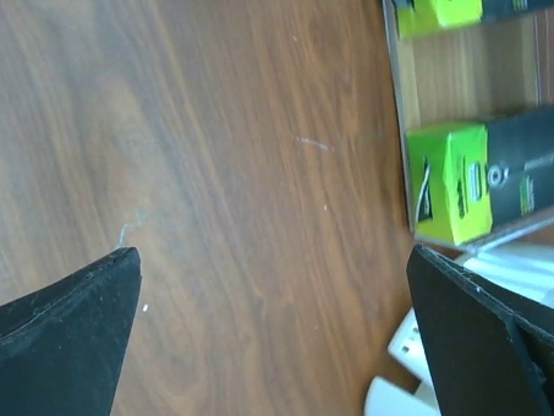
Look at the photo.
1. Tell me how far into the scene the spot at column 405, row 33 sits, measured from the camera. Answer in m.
0.413m
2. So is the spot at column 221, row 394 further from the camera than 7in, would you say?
yes
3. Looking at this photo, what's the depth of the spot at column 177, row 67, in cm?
35.9cm
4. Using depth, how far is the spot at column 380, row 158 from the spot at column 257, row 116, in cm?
13.3cm
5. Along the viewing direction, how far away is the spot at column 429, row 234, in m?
0.445m
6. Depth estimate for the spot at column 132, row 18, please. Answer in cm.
33.9cm
